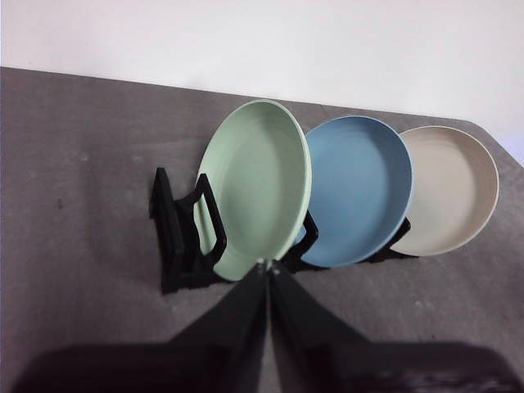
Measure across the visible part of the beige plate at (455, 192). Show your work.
Physical size ≈ 18.1 cm
Opposite edges: (442, 252), (452, 129)
Size in pixels = √((452 - 442)² + (252 - 129)²) = 123 px
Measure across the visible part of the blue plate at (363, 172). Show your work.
Physical size ≈ 18.7 cm
Opposite edges: (356, 261), (360, 116)
Size in pixels = √((360 - 356)² + (261 - 116)²) = 145 px
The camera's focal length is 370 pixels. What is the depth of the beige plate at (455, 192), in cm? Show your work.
Distance from the camera = focal length · physical size / size in pixels = 370 · 18.1 / 123 = 54.4 cm
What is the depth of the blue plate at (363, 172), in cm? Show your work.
Distance from the camera = focal length · physical size / size in pixels = 370 · 18.7 / 145 = 47.7 cm
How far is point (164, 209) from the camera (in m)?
0.407
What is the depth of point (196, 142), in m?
0.612
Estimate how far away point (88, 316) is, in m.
0.369
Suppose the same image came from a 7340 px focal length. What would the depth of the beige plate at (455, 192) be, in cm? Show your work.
Distance from the camera = focal length · physical size / size in pixels = 7340 · 18.1 / 123 = 1080.1 cm
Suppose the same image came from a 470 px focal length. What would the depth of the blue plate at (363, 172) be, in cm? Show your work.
Distance from the camera = focal length · physical size / size in pixels = 470 · 18.7 / 145 = 60.6 cm
